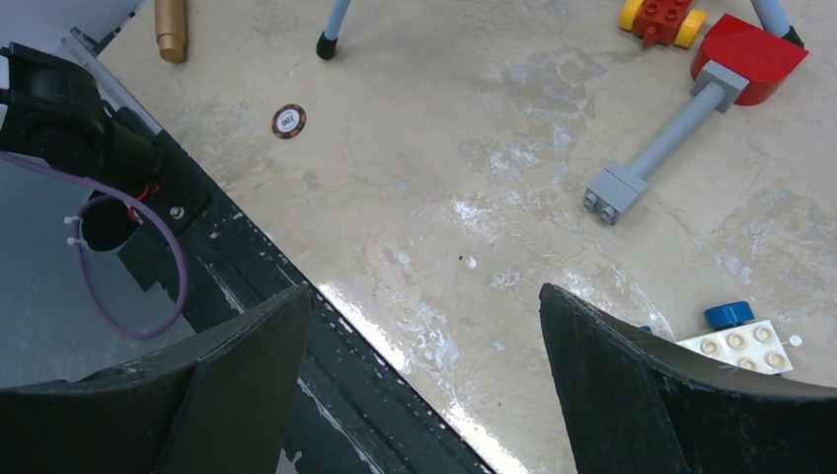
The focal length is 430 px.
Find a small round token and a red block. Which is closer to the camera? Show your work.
Small round token: pixel (288, 118), depth ~ 44.9 cm
Red block: pixel (762, 56), depth ~ 30.6 cm
Compare the depths: 30.6 < 44.9
Answer: red block
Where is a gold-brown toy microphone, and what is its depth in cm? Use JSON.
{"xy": [173, 29], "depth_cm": 50.6}
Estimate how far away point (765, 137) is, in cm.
32.1
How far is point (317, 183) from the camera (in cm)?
41.9
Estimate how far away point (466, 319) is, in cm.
34.7
